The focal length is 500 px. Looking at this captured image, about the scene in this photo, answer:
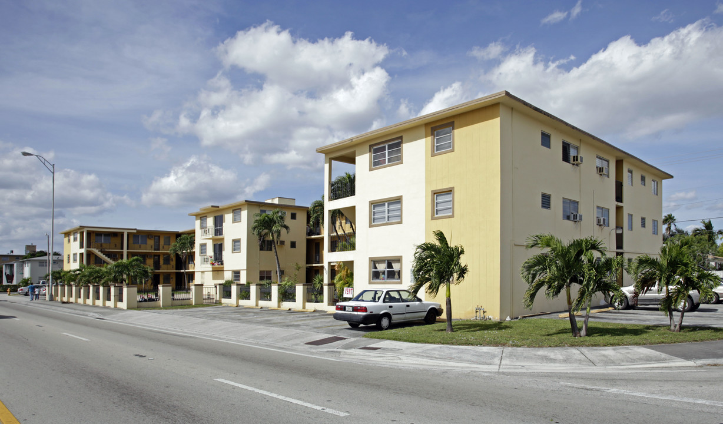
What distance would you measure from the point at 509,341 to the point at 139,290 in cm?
4301

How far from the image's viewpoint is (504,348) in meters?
12.9

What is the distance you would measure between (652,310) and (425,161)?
1224 cm

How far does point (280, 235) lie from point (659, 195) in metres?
30.8

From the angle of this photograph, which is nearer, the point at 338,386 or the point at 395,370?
the point at 338,386

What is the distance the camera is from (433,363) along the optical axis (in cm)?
1203

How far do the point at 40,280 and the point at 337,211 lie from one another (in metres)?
62.5

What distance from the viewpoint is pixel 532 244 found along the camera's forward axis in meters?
14.7

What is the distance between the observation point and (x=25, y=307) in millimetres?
37219

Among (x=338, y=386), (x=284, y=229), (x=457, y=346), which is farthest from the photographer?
(x=284, y=229)

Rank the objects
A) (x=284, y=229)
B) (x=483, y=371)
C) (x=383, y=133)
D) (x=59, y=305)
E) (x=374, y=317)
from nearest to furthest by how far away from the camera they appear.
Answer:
(x=483, y=371) → (x=374, y=317) → (x=383, y=133) → (x=59, y=305) → (x=284, y=229)

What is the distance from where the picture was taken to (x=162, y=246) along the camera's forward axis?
228 feet

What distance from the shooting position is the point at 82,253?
63250 mm

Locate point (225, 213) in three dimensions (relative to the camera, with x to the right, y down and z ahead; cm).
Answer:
(-1341, 14, 4944)

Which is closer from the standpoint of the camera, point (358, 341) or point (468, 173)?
point (358, 341)

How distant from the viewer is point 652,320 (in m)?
17.9

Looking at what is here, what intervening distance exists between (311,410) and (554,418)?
3.37 m

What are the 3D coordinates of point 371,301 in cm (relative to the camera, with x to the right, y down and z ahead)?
(37, 321, 1809)

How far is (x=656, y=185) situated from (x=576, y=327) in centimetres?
2581

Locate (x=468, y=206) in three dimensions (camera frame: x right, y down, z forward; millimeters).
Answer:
(4525, -211, 21156)

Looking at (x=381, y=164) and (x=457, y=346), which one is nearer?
(x=457, y=346)

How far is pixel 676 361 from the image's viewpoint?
10.9 meters

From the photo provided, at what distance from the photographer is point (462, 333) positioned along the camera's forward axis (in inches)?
615
